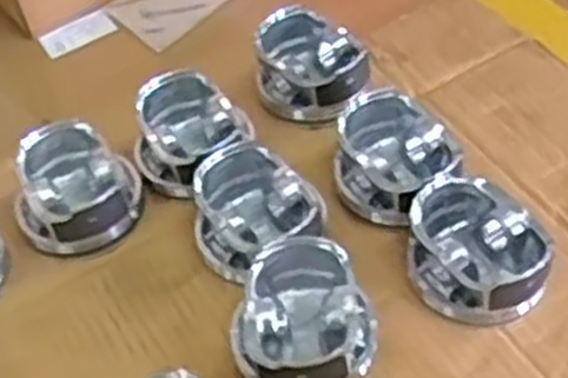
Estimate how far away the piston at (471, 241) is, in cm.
57.4
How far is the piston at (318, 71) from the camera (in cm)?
69.8
